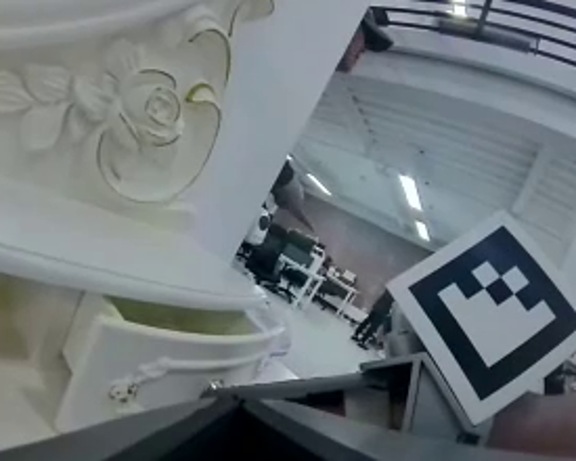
From where the picture was taken, the spot at x=390, y=116 is about 323.5 cm away.
The distance between the lens and the spot at x=174, y=135 is 26.2 cm.
The Euclidean distance from the spot at x=151, y=359 to the spot at x=495, y=273 measures 17.1 cm.
The spot at x=160, y=418 sits 7.9 cm from the camera.
